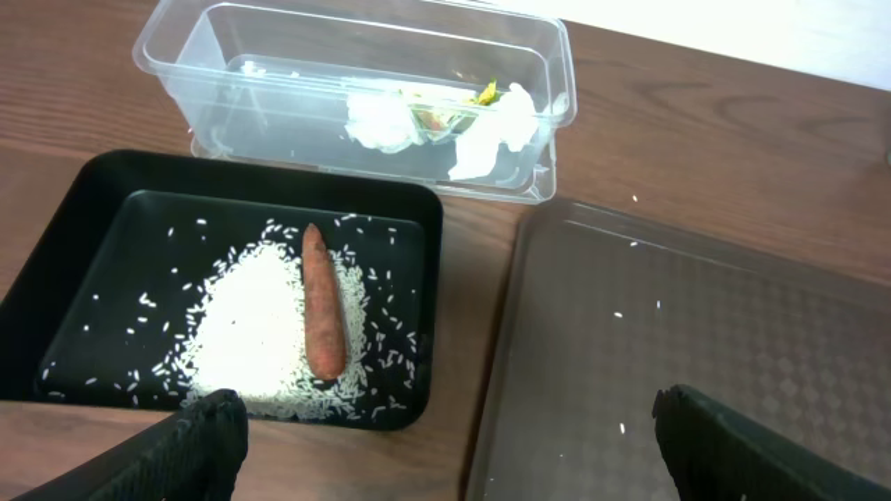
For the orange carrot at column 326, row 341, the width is 23 millimeters.
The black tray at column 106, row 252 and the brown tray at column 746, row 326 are 518 millimeters apart.
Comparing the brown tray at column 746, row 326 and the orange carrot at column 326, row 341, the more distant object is the brown tray.
